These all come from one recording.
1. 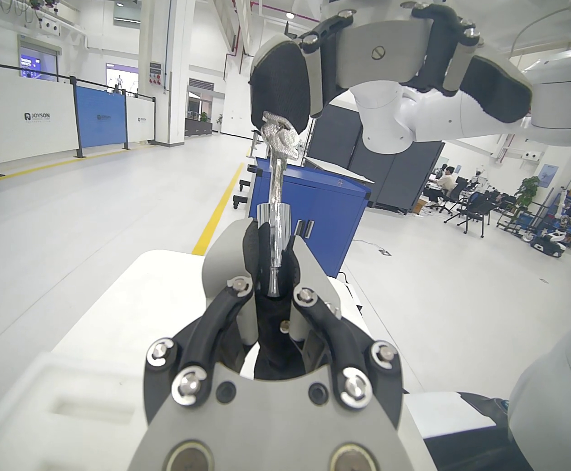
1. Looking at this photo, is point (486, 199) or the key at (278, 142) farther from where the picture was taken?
Point (486, 199)
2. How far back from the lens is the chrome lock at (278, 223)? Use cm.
11.3 centimeters
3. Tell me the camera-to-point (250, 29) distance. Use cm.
576.0 centimeters
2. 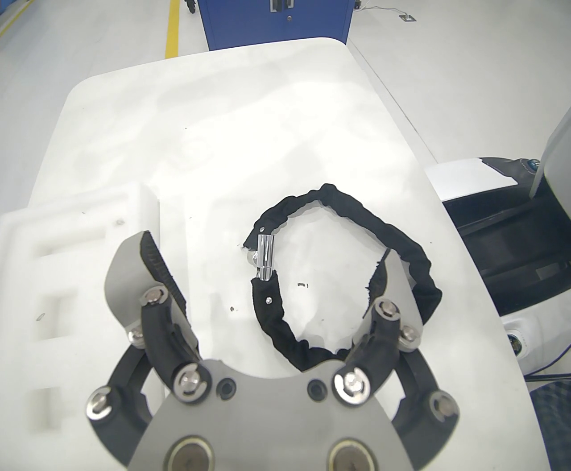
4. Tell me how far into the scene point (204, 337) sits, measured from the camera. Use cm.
22.2 centimeters
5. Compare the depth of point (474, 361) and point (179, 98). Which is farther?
Point (179, 98)
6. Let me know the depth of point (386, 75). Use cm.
137.0 centimeters
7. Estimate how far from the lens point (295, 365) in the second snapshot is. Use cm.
19.5 centimeters
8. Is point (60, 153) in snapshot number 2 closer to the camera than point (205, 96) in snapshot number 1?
Yes
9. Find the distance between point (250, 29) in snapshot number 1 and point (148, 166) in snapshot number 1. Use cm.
517.1 centimeters
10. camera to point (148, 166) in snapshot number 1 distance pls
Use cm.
364.7 centimeters
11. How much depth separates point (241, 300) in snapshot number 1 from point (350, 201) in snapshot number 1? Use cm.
111.1 centimeters
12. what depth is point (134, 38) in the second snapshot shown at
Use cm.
166.6 centimeters
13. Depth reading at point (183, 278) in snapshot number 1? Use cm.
52.7 centimeters
